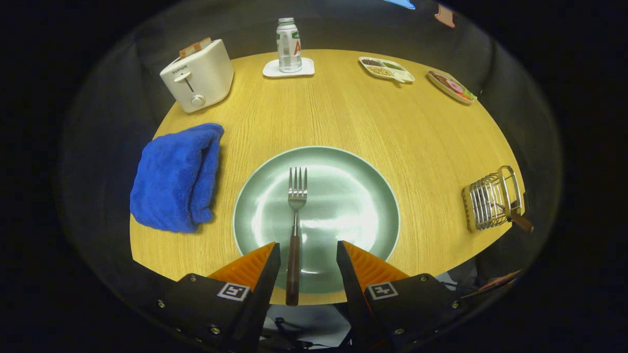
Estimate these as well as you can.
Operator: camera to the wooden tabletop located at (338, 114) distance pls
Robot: 0.285 m
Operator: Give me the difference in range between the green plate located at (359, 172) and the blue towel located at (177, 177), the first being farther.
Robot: 0.071 m
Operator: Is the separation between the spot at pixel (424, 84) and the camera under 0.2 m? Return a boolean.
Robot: False
